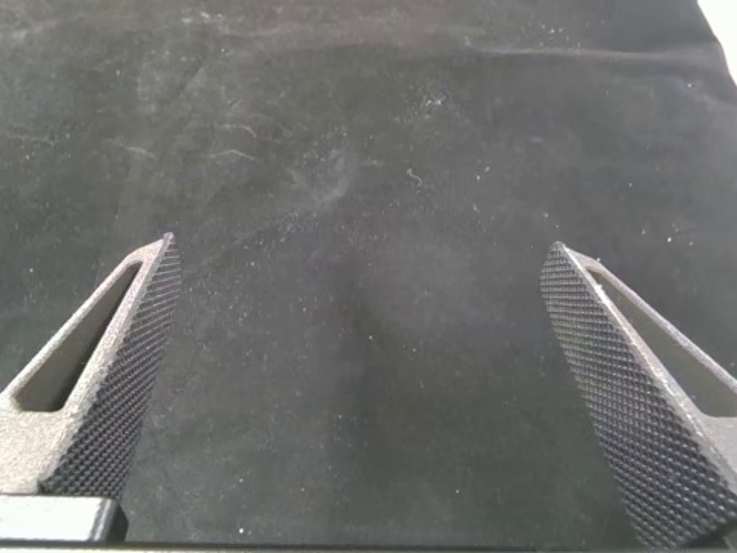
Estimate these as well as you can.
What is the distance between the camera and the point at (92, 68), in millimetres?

275mm

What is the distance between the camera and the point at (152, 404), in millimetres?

198mm

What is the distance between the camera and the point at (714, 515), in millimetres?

78mm

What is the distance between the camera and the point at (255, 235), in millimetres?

238mm

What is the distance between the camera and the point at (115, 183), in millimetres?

243mm

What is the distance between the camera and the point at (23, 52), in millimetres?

274mm

